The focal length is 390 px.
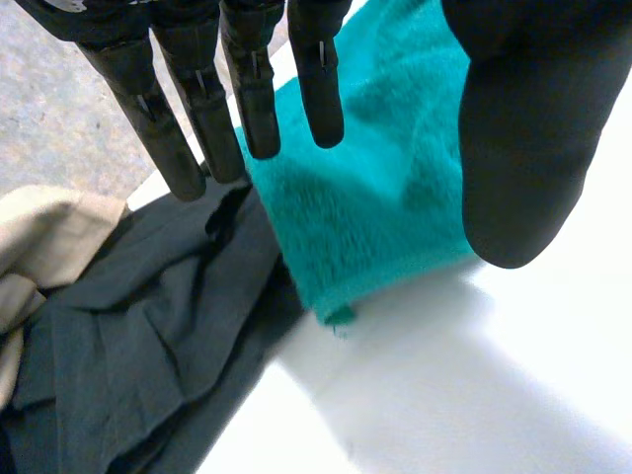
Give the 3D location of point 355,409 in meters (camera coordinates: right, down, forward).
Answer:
(0.016, 0.072, 0.165)

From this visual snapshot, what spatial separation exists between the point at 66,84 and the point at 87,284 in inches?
15.27

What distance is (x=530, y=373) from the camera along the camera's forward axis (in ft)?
0.470

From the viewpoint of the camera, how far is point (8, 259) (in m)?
0.258

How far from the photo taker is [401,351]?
0.171 meters

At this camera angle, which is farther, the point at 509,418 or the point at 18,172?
the point at 18,172

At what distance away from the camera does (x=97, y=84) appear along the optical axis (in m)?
0.549

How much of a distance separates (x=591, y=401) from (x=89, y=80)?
2.128 feet

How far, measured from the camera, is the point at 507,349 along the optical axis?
0.152m

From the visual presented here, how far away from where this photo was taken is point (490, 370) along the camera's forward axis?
0.150 metres

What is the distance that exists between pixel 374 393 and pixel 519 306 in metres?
0.071

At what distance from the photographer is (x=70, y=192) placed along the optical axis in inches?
12.07

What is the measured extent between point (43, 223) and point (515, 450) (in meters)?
0.320

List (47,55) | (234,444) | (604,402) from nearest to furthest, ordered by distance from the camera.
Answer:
1. (604,402)
2. (234,444)
3. (47,55)

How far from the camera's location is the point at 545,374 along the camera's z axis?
14.1 centimetres

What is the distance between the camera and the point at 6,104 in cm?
49.5

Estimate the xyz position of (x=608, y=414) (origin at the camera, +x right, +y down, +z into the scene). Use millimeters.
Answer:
(97, 58, 127)

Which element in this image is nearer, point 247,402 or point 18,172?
point 247,402

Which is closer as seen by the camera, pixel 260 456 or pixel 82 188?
pixel 260 456

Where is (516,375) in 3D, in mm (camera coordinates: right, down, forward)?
(75, 51, 145)

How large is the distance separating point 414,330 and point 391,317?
0.043 feet

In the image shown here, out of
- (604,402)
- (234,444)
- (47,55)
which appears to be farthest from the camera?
(47,55)

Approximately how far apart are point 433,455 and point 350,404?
4.0cm
